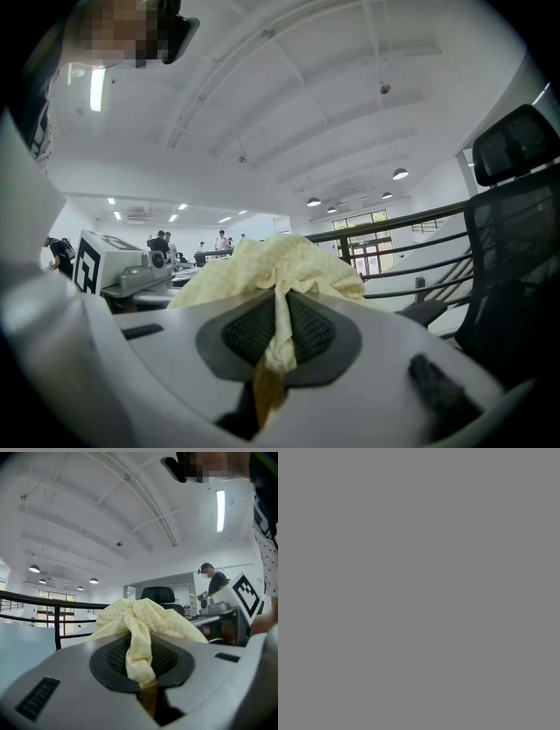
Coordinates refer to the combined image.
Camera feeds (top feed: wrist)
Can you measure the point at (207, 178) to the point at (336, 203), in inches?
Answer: ~222.4 in
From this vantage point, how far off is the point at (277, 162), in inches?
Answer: ~165.3 in
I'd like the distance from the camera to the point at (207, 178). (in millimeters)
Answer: ~3028 mm
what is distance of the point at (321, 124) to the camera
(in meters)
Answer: ~2.850 m
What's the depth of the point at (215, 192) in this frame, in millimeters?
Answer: ~3251 mm
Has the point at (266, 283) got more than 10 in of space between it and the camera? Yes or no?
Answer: no
